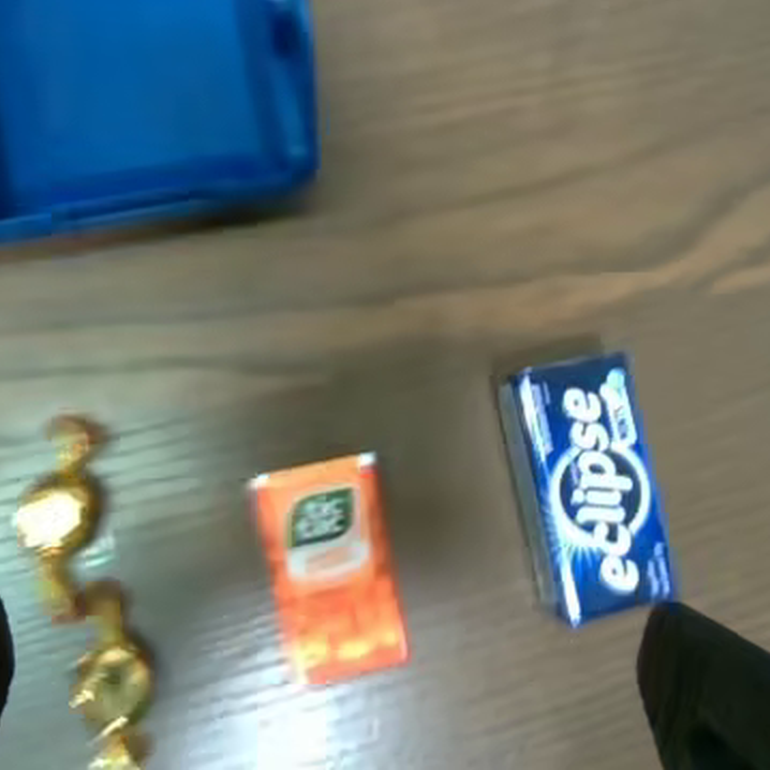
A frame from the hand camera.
Q: So in this frame, is the blue gum pack off to the left or the right of the gripper?
A: right
Q: Compared with the blue gum pack, is the orange candy box at (x=331, y=565) on the right or the left in the picture?
A: left
